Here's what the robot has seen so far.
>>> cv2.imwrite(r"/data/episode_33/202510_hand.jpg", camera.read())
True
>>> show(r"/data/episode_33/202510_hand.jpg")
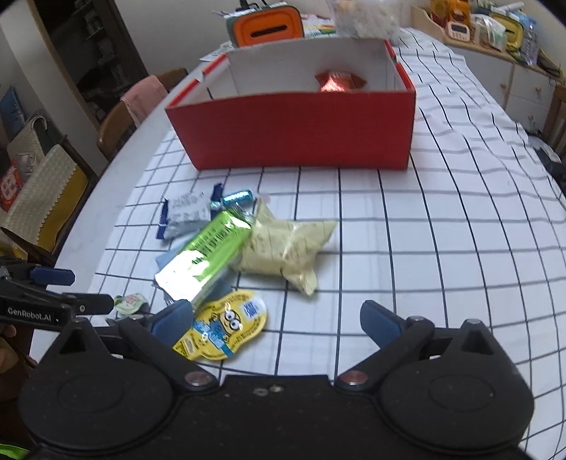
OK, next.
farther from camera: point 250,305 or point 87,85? Point 87,85 is deeper.
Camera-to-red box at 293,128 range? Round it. Approximately 0.26 m.
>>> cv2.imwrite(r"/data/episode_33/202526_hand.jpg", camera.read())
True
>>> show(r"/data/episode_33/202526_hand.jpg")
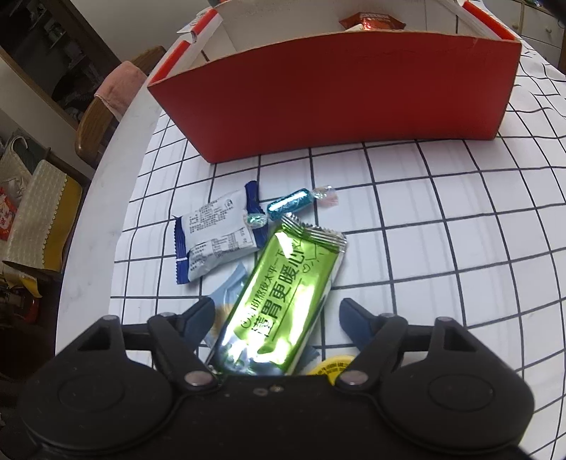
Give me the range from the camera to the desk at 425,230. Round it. Maybe 0.16 m.
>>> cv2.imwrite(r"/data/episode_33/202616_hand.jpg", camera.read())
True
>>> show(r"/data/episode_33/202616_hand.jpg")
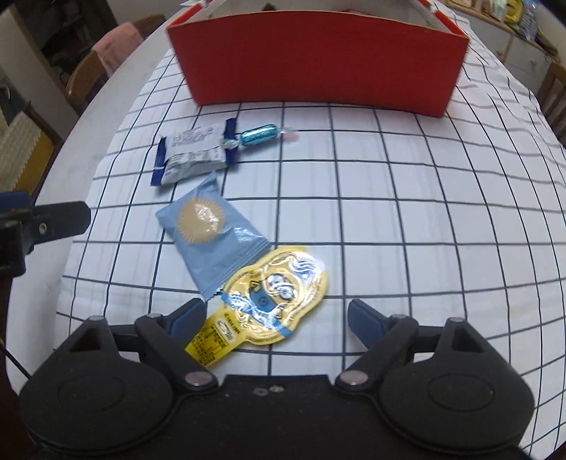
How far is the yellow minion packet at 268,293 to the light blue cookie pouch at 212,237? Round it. Just about 0.06 m.
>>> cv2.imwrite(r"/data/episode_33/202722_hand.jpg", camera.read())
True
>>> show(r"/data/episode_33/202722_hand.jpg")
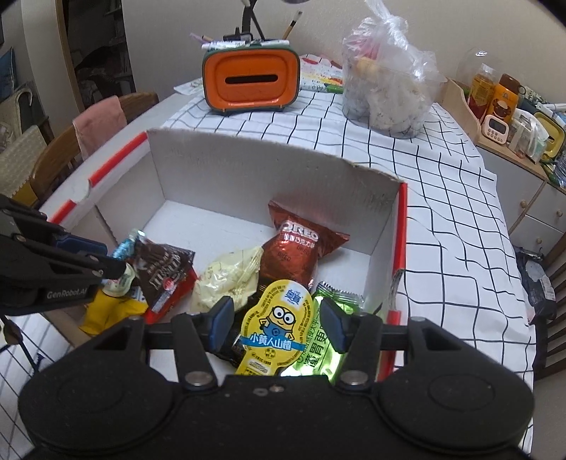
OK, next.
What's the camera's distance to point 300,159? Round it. It's about 0.23 m away.
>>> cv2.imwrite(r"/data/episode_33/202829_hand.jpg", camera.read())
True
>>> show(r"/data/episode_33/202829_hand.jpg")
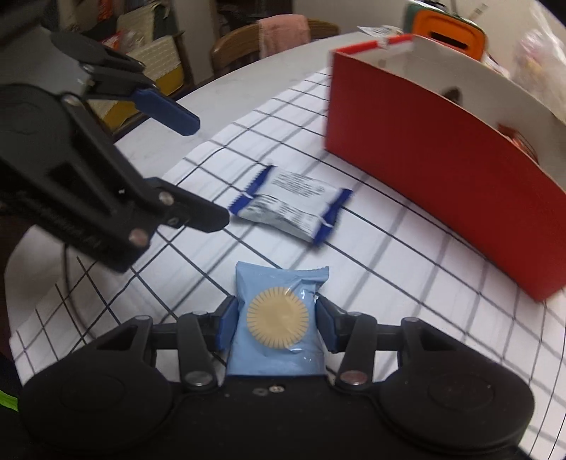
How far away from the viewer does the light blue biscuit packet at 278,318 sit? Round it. 0.13 m, roughly.
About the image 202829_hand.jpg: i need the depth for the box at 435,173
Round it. Roughly 0.18 m from the viewpoint.
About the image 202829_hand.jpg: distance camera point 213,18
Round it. Somewhere near 1.48 m.
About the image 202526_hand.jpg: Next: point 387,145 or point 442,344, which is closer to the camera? Closer: point 442,344
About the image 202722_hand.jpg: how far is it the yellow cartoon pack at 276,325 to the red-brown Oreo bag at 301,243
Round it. Roughly 0.07 m.
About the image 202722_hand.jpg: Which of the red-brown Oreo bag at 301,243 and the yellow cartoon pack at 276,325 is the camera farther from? Looks like the red-brown Oreo bag.
